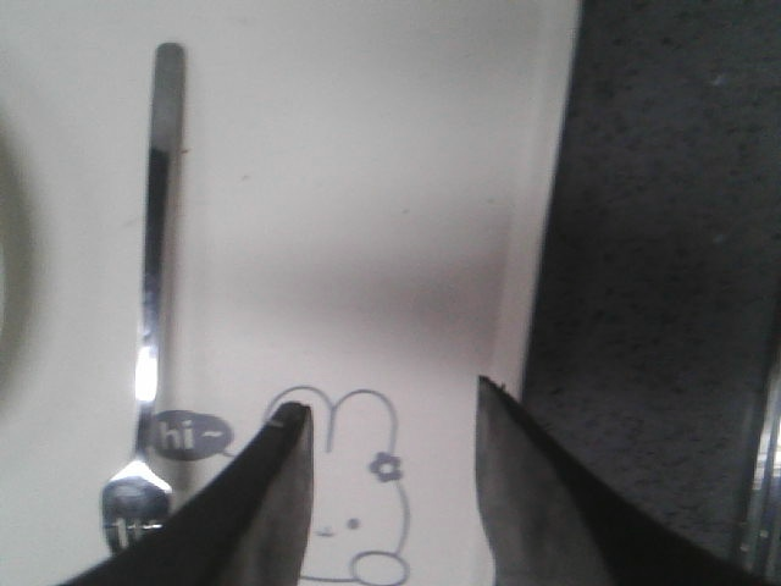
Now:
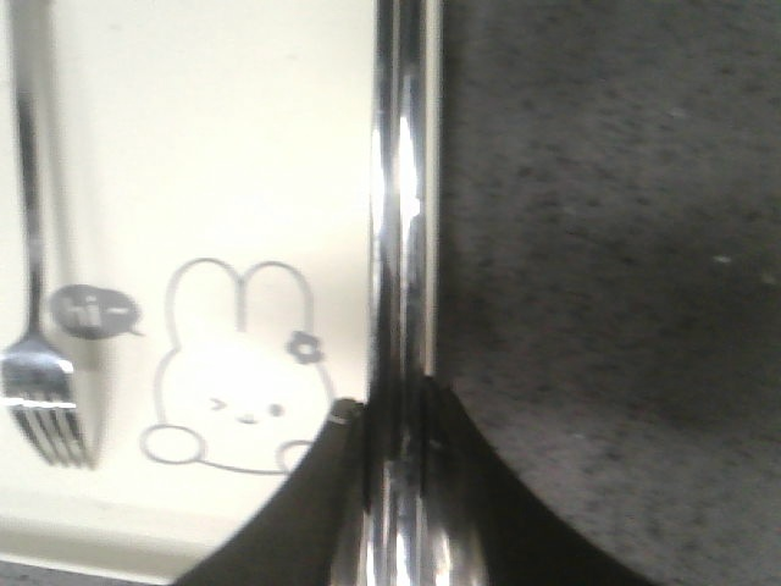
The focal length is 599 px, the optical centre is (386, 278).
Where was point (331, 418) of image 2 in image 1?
on the gripper
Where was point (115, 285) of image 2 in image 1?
[214, 409]
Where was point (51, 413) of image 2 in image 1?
[145, 533]
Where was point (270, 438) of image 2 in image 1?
[345, 550]
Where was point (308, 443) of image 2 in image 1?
[385, 554]
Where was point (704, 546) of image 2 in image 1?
out of view
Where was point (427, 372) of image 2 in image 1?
hidden
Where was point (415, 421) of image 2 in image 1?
moved
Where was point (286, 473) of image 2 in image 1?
[363, 580]
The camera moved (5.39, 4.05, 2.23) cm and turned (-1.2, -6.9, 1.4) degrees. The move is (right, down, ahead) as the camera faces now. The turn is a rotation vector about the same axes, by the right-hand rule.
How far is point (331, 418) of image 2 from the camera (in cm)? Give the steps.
In image 1: it moves with the camera, so can't triangulate
Estimated depth ≈ 10.3 cm
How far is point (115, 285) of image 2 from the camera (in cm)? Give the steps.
In image 1: (214, 409)
Lens distortion: small
With the camera's turn undone = (214, 409) rotated by (1.2, 6.9, -1.4) degrees = (293, 396)
Disparity in x = 293 − 115 = 178 px
Pixels from centre = 293 − 386 = -93 px
Depth = (focal length × move right − pixels from centre × move ahead) ÷ disparity = (599 × 5.39 − (-93) × 2.23) ÷ 178 = (3228.61 − (-207.39)) ÷ 178 = 3436 ÷ 178 = 19.3 cm
